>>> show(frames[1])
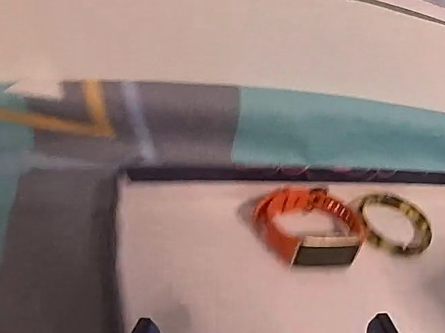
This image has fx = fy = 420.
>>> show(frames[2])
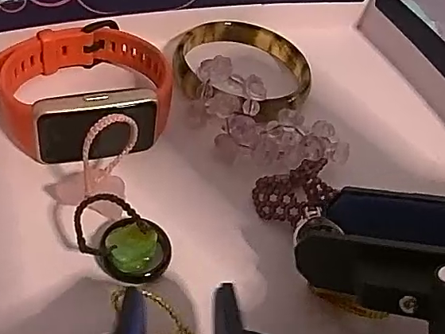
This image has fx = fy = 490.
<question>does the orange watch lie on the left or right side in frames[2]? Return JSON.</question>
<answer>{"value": "left"}</answer>
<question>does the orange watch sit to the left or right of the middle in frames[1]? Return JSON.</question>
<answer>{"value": "right"}</answer>
